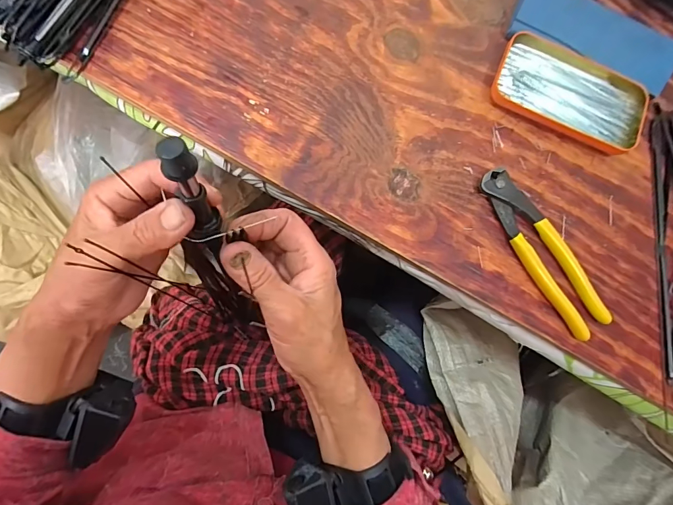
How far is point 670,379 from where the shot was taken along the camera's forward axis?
1.130ft

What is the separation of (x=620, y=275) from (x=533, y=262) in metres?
0.092

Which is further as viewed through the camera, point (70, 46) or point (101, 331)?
point (70, 46)

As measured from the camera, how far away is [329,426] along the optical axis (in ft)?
0.972

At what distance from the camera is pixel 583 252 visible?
1.158 feet

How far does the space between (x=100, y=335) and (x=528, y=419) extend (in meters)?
0.634

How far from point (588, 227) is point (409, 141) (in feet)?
0.611

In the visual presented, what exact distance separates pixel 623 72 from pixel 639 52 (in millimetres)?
20

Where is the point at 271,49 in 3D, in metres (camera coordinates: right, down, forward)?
(-0.059, -0.185, 0.349)

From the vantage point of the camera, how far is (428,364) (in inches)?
20.17

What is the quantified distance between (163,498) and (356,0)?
449 mm

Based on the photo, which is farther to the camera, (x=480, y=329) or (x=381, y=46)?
(x=480, y=329)

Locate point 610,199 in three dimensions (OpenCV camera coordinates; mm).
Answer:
(260, -50, 363)

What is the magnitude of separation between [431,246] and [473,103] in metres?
0.146

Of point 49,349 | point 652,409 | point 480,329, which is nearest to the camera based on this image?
point 49,349

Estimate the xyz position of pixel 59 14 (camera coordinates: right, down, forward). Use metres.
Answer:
(-0.226, -0.195, 0.313)

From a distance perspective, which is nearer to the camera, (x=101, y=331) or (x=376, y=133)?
(x=101, y=331)

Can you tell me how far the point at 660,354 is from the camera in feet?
1.136

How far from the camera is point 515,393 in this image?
487 millimetres

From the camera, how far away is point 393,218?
33.9 cm

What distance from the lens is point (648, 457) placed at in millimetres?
505

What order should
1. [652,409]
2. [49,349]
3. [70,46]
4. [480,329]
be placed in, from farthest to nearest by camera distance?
[480,329] > [652,409] > [70,46] > [49,349]

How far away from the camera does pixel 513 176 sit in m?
0.359
